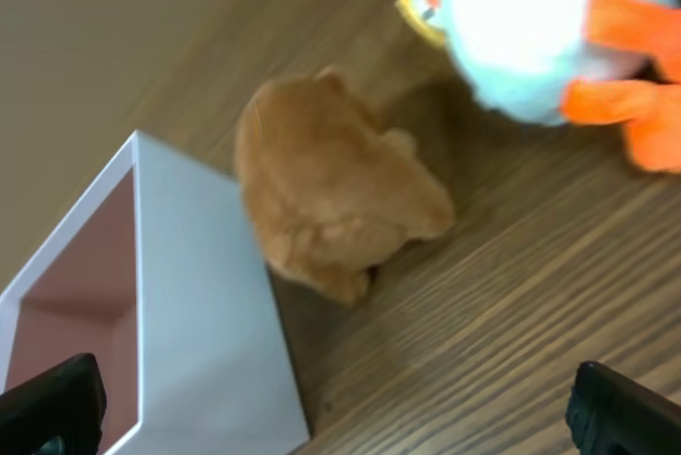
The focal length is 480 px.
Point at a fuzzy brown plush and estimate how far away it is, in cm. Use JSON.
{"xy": [344, 196], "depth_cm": 19.5}
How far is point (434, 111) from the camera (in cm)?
26.6
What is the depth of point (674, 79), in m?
0.166
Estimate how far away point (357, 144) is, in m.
0.202
